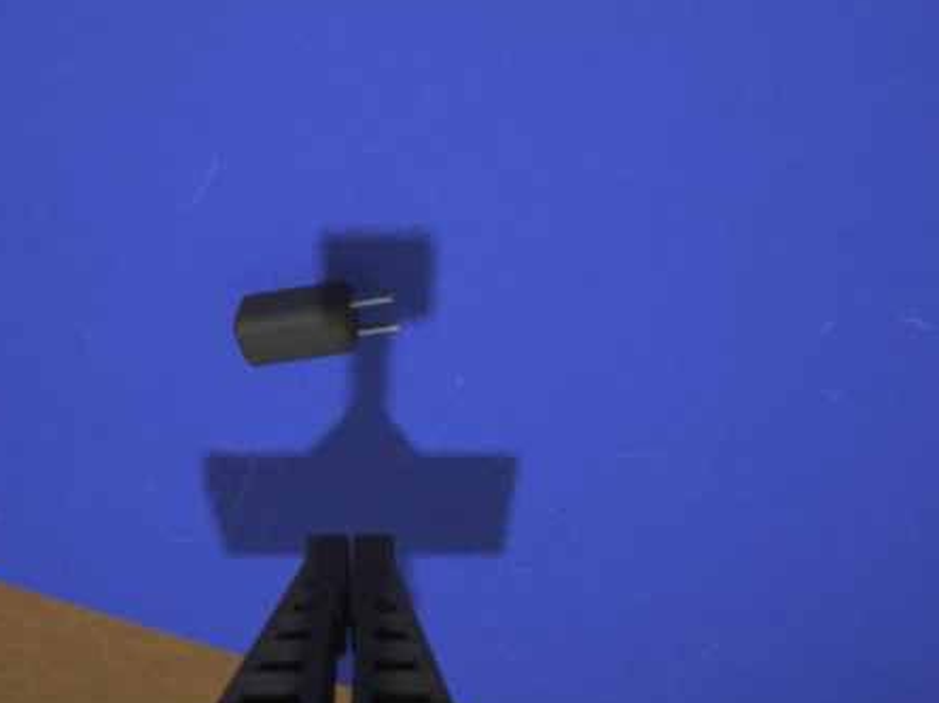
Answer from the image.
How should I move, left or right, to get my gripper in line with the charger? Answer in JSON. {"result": "left"}
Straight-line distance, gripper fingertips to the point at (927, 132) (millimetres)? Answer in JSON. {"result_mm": 233}
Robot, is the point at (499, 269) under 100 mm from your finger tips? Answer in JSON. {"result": false}
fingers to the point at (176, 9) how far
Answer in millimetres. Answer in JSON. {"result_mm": 168}
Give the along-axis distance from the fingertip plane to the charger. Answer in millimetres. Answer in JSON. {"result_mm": 117}
